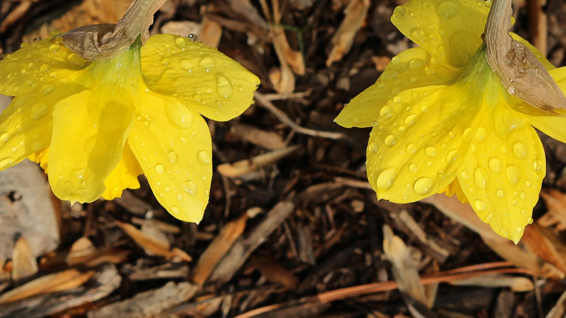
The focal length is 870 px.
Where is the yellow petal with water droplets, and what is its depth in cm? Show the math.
Position in the image: (502, 165)
Edges: (496, 82), (507, 237)
Size in pixels = sqrt((507 - 496)^2 + (237 - 82)^2) = 155 px
Real size ≈ 3.8 cm
Distance = focal length * real size / size in pixels = 870 * 3.8 / 155 = 21.3 cm
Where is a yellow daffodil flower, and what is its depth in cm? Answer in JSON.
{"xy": [473, 116], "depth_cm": 21.4}
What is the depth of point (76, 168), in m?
0.216
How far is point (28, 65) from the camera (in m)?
0.225
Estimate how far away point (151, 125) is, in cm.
22.2
